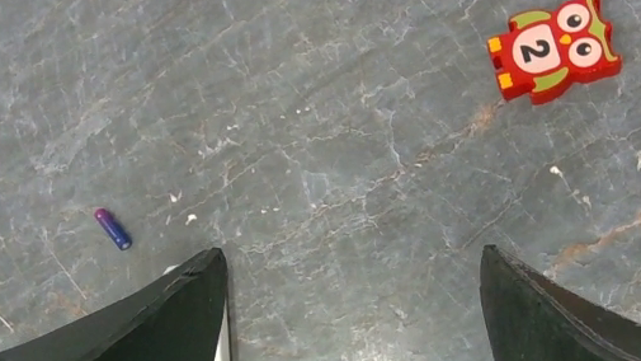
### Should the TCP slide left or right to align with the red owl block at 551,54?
right

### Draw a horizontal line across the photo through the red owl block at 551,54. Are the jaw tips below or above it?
below

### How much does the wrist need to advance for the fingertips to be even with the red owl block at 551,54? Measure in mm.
188

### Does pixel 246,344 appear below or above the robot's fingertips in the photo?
below

